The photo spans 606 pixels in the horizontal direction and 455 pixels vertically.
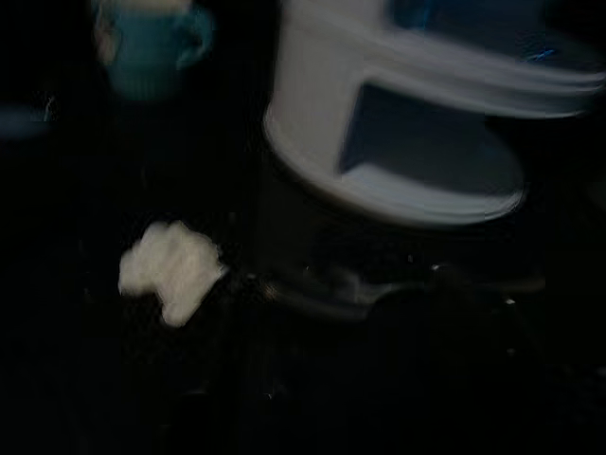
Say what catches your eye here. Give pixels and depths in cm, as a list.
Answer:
- teal cup [148,47]: 30.5 cm
- crumpled white tissue [171,269]: 20.4 cm

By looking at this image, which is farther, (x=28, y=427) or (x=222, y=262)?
(x=222, y=262)

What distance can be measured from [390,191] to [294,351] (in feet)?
0.458

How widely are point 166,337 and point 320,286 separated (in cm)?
8.7

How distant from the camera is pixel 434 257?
0.262 meters

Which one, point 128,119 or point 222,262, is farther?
point 128,119

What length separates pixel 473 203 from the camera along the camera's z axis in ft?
0.946

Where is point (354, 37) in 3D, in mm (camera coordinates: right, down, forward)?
(25, -101, 209)

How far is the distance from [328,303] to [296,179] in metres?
0.118

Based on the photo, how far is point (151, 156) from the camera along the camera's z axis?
0.954ft

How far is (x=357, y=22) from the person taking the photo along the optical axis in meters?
0.205

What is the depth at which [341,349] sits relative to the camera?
0.615ft

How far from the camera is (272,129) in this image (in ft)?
1.037

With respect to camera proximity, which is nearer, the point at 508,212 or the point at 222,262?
the point at 222,262

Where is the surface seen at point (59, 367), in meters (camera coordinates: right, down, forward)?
(-0.108, 0.062, 0.166)

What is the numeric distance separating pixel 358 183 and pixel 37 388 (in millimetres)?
213

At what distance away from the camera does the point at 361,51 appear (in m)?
0.210

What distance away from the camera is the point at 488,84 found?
0.210 meters
